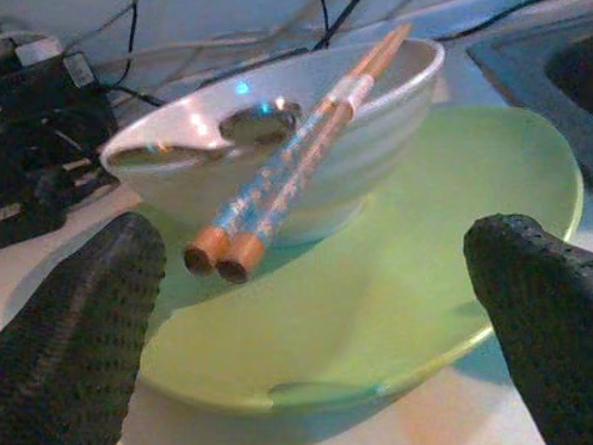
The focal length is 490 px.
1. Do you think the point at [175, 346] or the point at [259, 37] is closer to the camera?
the point at [175, 346]
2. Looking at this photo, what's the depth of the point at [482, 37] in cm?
~47.4 cm
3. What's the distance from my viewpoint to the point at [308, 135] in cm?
~14.0 cm
